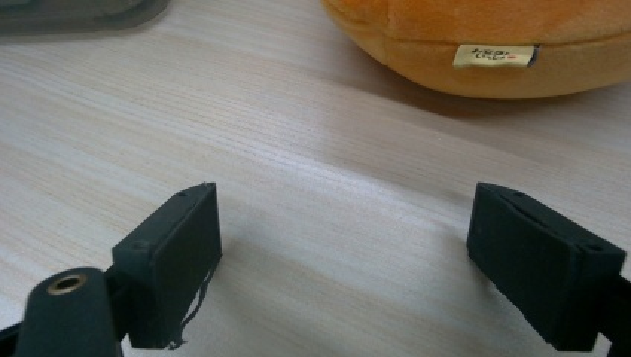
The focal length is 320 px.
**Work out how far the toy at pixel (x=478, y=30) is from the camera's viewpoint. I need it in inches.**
Estimated at 3.5 in.

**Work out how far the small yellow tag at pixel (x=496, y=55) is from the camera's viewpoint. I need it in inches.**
Estimated at 3.4 in.

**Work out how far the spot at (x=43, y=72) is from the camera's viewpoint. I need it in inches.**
Estimated at 6.0 in.

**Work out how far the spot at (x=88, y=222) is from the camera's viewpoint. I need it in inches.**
Estimated at 4.5 in.

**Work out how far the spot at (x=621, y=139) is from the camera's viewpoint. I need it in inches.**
Estimated at 4.8 in.

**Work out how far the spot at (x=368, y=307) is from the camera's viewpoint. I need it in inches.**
Estimated at 3.8 in.

